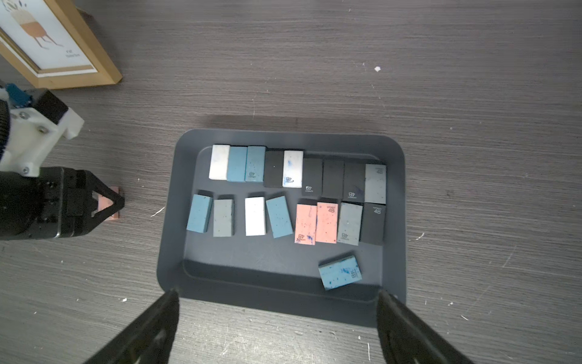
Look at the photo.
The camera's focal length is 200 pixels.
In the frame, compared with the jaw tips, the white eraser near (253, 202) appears higher.
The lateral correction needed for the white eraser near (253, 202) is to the left.
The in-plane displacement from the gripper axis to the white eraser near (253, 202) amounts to 3.8 centimetres left and 4.9 centimetres down.
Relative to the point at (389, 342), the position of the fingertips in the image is higher.
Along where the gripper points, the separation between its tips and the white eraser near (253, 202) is 16.0 centimetres.
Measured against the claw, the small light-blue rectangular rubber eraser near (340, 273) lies right.
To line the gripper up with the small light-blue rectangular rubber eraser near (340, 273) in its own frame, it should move 6.7 centimetres right and 10.6 centimetres down.
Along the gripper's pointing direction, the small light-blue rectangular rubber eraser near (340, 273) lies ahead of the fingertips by 10.6 centimetres.
